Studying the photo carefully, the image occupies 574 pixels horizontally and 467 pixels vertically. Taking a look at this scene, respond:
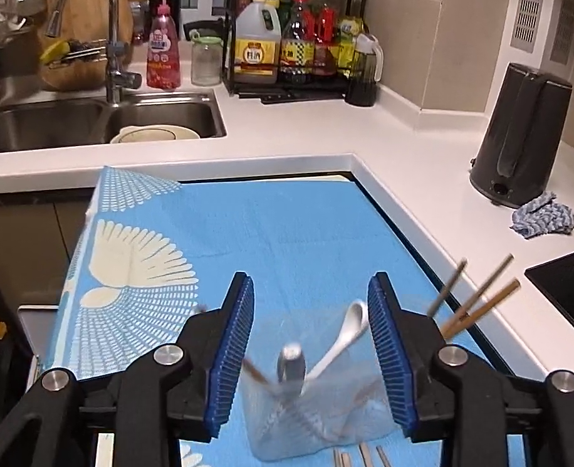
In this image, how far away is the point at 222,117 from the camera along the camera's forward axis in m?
0.852

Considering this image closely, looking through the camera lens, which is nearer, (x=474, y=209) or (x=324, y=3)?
(x=474, y=209)

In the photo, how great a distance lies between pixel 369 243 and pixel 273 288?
182mm

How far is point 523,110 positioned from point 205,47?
85.4 cm

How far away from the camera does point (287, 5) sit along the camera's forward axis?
967mm

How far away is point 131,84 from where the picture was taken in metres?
0.900

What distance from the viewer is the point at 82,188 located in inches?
24.63

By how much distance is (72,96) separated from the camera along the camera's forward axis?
36.99 inches

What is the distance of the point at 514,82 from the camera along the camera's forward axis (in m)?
0.513

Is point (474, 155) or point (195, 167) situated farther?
point (474, 155)

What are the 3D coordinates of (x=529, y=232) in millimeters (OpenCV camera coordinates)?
(385, 9, 531)

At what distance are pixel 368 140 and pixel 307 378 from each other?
0.661m

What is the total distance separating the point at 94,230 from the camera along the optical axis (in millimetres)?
517

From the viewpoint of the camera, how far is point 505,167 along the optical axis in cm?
55.8

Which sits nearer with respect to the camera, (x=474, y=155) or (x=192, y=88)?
(x=474, y=155)

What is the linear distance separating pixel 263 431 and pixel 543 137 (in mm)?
599

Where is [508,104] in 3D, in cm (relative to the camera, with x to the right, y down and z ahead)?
(36.5, -20.4, 53.4)

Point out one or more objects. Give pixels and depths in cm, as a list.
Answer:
- white spoon [343, 339]: 25.4 cm
- bottle rack [304, 41]: 96.8 cm
- blurred metal spoon [291, 364]: 20.8 cm
- white counter [437, 167]: 72.2 cm
- crumpled blue rag [543, 220]: 53.9 cm
- dark kettle [521, 135]: 52.0 cm
